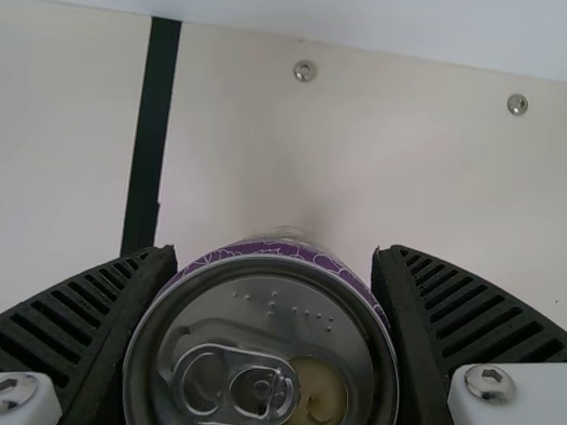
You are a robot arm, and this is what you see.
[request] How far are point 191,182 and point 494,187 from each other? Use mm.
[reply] 190mm.
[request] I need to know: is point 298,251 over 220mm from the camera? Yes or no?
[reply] No.
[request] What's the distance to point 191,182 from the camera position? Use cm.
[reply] 26.2cm.
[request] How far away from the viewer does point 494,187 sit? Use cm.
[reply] 26.3cm.
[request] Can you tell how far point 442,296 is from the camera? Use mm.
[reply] 91mm.
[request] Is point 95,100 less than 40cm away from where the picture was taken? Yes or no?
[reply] Yes.
